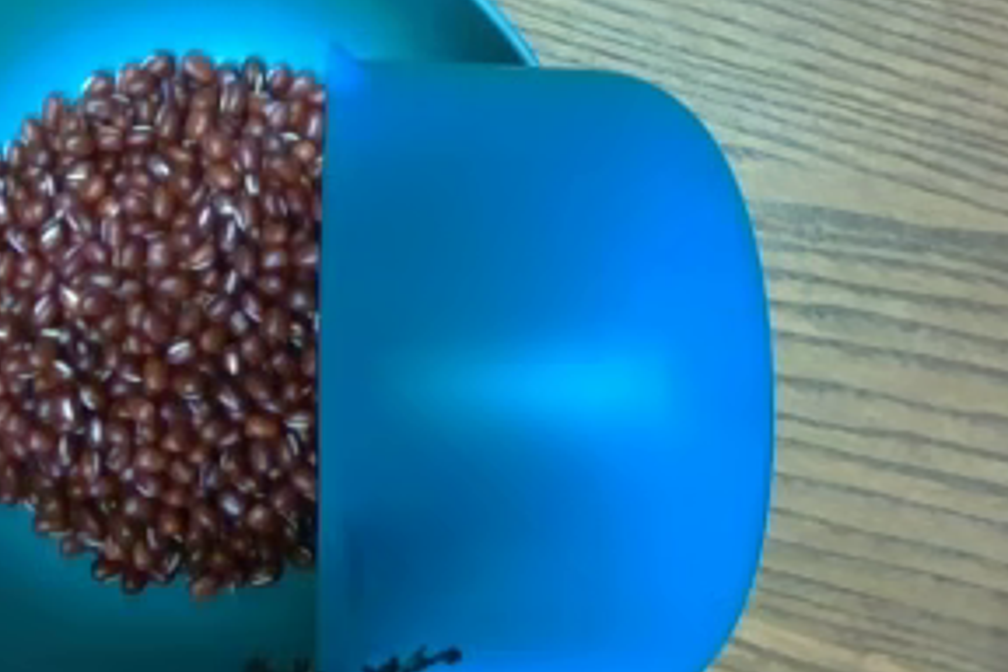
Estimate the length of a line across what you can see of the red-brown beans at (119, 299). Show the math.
Real size ≈ 11.6 cm
Endpoints: (113, 584), (124, 69)
Size in pixels = √((124 − 113)² + (584 − 69)²) = 515 px
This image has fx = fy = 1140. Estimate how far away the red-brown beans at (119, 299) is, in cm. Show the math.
Distance from the camera = focal length × real size / size in pixels = 1140 × 11.6 / 515 = 25.7 cm
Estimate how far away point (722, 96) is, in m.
0.299
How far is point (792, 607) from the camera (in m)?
0.301
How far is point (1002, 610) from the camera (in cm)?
29.8
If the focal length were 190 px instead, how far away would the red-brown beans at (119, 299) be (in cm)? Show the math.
Distance from the camera = focal length × real size / size in pixels = 190 × 11.6 / 515 = 4.3 cm
